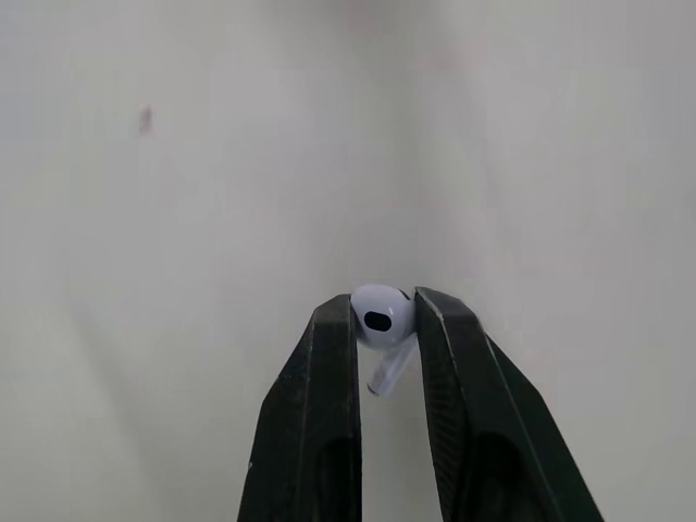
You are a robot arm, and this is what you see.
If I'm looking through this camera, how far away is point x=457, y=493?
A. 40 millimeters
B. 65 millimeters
B
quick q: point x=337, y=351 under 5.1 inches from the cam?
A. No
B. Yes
B
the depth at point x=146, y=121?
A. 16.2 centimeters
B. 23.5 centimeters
A
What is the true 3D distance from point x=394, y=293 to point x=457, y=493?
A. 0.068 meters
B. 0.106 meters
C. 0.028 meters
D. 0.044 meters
D
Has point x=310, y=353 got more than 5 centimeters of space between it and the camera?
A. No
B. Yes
B
